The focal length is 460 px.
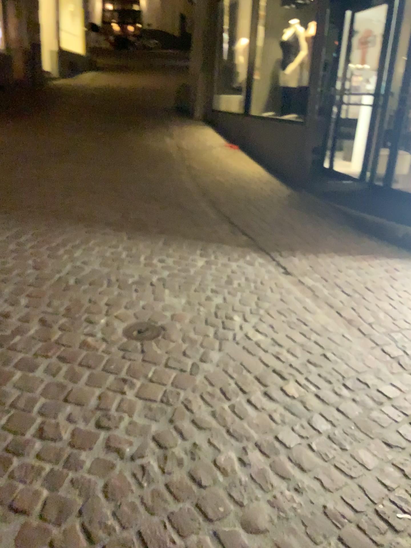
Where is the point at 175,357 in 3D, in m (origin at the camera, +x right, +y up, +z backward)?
(-0.14, -0.42, -2.16)

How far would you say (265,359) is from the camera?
227 centimetres

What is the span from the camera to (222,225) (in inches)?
160

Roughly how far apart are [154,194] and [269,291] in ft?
6.60

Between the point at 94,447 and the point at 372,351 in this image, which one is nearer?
the point at 94,447

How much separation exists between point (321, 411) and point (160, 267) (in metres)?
1.48

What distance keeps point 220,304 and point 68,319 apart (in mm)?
880

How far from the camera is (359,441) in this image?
1.85 m

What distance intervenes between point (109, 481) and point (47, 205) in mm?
2809

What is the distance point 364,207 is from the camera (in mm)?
4723

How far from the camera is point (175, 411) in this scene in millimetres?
1829

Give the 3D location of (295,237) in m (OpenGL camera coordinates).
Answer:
(0.78, 0.26, -3.95)

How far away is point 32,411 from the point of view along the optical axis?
5.61 ft

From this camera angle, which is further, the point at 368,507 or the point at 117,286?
the point at 117,286

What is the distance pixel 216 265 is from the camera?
128 inches

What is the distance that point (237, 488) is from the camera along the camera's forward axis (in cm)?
154

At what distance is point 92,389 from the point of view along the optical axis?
1861mm

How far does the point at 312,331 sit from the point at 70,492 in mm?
1590

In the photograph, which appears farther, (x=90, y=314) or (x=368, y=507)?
(x=90, y=314)

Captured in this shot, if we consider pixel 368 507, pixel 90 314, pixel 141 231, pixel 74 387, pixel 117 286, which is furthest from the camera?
pixel 141 231

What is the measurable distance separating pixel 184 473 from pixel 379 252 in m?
2.78

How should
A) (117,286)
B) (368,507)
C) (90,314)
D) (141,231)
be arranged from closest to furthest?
(368,507) < (90,314) < (117,286) < (141,231)

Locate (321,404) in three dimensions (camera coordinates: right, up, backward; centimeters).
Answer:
(51, -60, -202)
